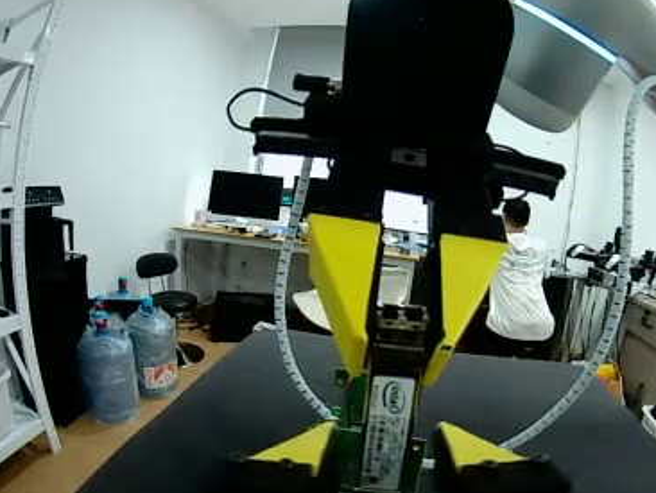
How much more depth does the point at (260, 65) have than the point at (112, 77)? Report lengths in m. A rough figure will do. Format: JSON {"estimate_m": 1.4}
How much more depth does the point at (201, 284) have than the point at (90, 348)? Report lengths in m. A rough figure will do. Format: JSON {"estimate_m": 1.8}
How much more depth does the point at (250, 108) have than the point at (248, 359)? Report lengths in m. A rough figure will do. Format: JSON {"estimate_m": 2.7}
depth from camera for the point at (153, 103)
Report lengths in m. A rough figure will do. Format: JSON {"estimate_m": 2.2}
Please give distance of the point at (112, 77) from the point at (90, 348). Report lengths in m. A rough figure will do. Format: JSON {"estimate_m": 1.5}
